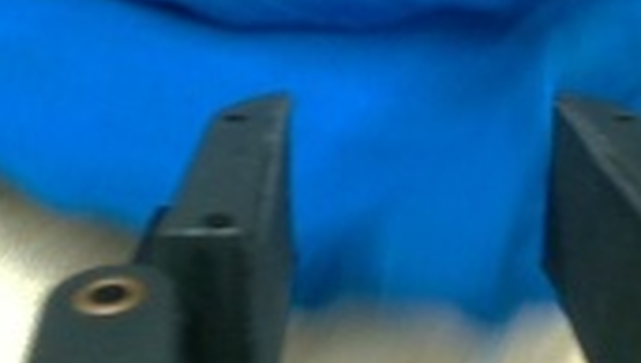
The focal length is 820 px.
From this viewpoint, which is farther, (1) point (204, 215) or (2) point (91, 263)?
(2) point (91, 263)

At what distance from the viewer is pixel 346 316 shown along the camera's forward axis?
0.151m

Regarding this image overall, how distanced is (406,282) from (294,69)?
0.052 meters

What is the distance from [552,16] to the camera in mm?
186

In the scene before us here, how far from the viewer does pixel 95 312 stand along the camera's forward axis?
0.225 feet

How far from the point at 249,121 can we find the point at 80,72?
7.7 cm

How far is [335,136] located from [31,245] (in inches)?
2.40

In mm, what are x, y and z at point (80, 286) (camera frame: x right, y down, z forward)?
(-20, 9, 72)

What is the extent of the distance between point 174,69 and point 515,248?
7.7 cm

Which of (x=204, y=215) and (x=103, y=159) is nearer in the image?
(x=204, y=215)

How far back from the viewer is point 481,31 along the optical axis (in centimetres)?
18.3

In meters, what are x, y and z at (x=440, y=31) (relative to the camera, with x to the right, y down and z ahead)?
(0.027, -0.034, 0.181)

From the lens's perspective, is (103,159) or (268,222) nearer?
(268,222)

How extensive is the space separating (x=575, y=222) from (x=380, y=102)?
83 mm

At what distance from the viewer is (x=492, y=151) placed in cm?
16.8

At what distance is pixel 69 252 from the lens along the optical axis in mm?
147

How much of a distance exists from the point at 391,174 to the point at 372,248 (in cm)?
1.8

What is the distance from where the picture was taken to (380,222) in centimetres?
15.9

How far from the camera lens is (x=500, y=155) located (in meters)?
0.168

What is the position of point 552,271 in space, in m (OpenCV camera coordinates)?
(0.030, 0.011, 0.105)

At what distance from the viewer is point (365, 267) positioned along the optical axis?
0.504 feet
